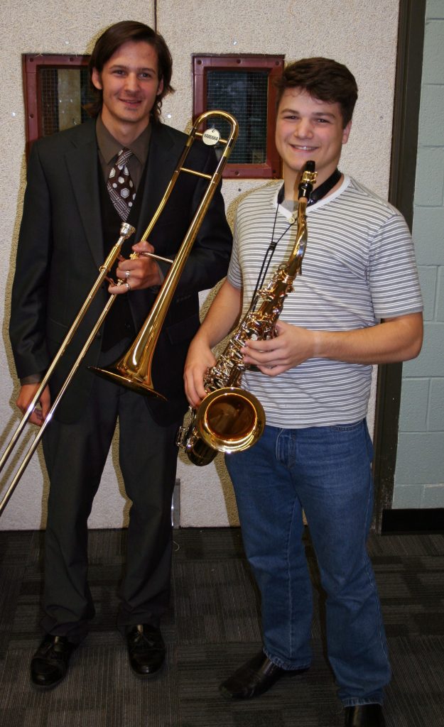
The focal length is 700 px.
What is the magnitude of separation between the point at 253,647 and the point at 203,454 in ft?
2.64

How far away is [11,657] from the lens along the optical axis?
2352 mm

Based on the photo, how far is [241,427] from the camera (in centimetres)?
187

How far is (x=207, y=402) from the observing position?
6.08 ft

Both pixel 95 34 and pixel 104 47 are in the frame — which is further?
pixel 95 34

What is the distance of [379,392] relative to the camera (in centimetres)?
312

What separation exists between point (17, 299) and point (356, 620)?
1.36 metres

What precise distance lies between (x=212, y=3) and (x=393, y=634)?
8.12ft

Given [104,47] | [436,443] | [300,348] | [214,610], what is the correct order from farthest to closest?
[436,443] > [214,610] > [104,47] > [300,348]

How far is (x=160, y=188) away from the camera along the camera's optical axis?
83.4 inches

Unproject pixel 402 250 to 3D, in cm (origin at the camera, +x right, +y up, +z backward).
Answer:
(43, 27, -167)

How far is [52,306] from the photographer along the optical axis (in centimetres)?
218

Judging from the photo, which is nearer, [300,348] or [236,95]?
[300,348]

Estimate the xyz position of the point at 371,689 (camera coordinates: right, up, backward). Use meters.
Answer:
(0.42, -0.92, -1.98)

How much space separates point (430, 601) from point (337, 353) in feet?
4.71

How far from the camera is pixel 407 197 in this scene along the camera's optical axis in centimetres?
291

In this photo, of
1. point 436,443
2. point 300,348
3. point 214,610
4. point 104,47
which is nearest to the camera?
point 300,348

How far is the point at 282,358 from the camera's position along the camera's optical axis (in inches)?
65.0

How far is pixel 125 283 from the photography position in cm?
197

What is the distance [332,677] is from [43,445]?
3.95ft

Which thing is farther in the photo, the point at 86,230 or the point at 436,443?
the point at 436,443

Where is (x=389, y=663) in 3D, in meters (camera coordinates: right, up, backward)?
(0.51, -0.91, -2.11)

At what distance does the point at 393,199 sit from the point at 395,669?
5.93 ft
